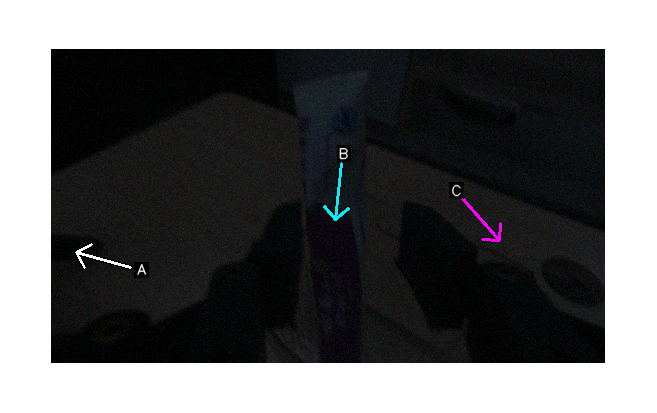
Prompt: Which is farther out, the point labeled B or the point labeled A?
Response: The point labeled A

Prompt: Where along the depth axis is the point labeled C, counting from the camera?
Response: 0.292 m

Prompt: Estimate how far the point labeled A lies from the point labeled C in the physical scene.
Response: 0.404 m

